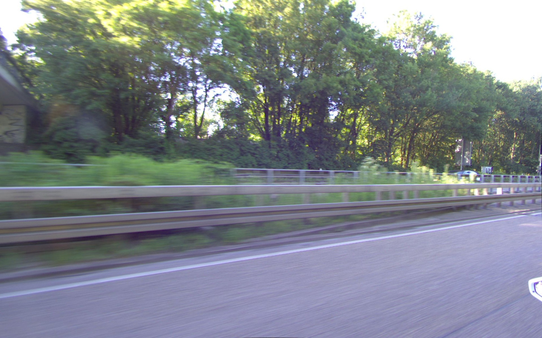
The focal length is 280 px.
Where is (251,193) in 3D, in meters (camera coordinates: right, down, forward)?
(-0.52, 0.53, 6.66)

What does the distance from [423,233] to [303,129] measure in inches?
863

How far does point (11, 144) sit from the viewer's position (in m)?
20.0

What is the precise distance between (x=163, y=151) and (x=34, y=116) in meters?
12.6

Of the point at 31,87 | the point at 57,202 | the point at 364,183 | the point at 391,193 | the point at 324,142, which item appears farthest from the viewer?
the point at 324,142

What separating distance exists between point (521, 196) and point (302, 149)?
1789 centimetres

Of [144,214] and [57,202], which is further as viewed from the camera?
[57,202]

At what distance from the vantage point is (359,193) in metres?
8.99

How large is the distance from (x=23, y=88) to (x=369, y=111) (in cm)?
2990

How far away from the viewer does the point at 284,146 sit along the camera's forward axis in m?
27.8

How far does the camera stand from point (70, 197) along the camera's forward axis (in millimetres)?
4244

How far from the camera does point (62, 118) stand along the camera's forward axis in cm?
1929

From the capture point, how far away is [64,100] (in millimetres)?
18106

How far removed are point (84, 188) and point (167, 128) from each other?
17.6m

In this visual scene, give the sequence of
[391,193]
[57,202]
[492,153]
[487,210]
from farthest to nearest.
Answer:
[492,153] > [487,210] > [391,193] > [57,202]

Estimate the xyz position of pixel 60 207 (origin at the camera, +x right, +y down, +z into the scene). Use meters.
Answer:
(-3.38, 0.56, 4.42)

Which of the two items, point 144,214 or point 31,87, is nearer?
point 144,214

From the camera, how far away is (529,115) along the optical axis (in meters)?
53.5

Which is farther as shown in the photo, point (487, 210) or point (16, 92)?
point (16, 92)

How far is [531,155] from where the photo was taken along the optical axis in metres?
63.8

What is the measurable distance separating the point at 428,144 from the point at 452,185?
35.4 meters

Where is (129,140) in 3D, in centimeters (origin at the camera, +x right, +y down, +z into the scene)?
(-1039, -215, 2012)

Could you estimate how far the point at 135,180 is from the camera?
4888 millimetres
